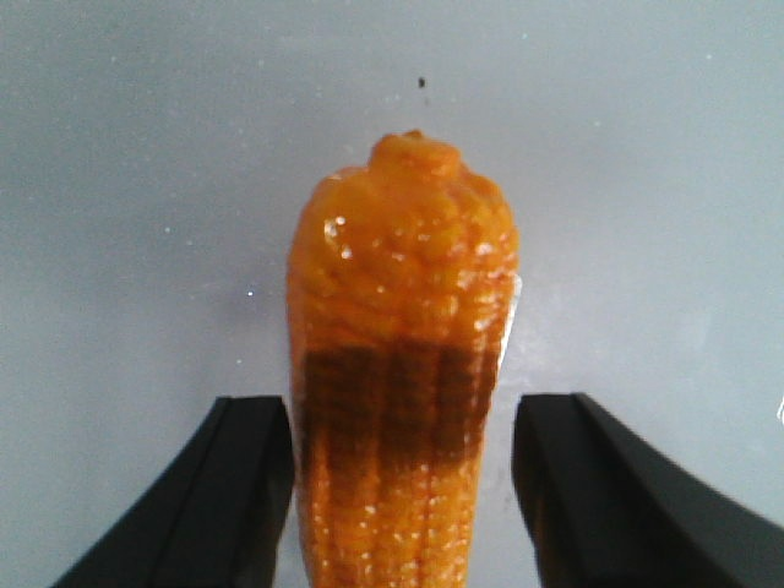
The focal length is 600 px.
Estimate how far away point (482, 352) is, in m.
0.11
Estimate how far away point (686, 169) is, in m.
0.14
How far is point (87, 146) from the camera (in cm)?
13.4
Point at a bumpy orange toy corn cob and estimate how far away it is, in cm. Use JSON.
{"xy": [404, 254], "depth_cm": 9.9}
